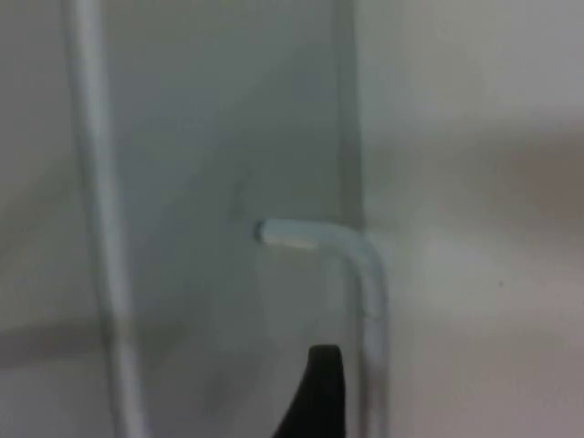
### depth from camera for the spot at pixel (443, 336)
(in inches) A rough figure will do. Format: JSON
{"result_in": 7}

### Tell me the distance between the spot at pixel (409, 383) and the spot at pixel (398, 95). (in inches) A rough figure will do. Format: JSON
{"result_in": 4}

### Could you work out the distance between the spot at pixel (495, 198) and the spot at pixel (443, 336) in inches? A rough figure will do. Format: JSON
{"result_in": 2}

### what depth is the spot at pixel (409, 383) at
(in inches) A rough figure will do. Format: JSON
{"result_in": 7}

